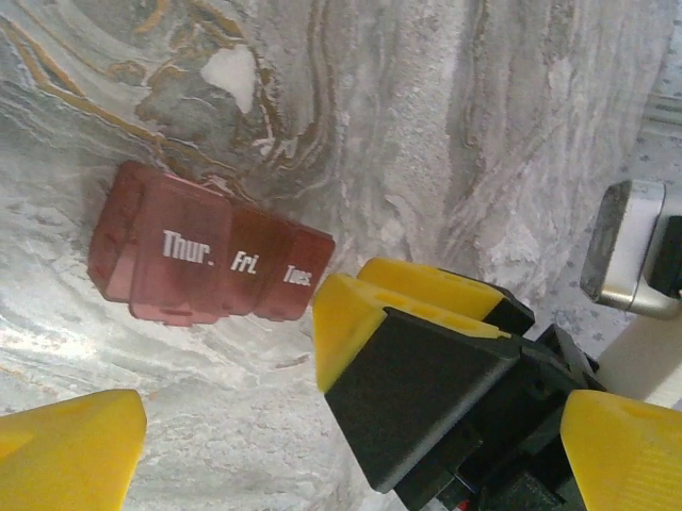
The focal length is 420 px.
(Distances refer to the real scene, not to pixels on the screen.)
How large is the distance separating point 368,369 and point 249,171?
86 millimetres

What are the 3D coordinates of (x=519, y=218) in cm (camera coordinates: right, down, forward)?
(16.3, -3.5, 39.1)

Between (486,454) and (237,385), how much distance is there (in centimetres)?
12.6

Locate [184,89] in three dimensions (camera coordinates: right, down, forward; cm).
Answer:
(-5.0, -5.2, 12.9)

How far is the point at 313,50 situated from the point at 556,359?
13.4 cm

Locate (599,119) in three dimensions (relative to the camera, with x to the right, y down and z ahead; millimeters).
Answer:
(270, -146, 442)

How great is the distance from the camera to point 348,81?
6.87 inches

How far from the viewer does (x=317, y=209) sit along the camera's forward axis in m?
0.193

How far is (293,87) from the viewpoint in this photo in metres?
0.156

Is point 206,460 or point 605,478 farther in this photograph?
point 206,460

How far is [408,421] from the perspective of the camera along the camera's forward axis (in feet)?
0.389

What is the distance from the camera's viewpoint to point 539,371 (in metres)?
0.111

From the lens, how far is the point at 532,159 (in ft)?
1.157

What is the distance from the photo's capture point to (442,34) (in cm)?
20.4

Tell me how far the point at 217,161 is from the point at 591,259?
0.443 ft

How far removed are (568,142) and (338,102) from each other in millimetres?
318

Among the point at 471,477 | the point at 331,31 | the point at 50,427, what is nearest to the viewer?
the point at 50,427

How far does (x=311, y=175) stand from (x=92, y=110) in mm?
88

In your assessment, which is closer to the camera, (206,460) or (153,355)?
(153,355)

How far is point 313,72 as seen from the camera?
0.526 feet

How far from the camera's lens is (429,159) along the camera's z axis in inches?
9.55

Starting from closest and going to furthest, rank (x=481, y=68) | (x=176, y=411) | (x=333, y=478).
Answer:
(x=176, y=411)
(x=481, y=68)
(x=333, y=478)

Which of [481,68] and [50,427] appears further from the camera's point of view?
[481,68]
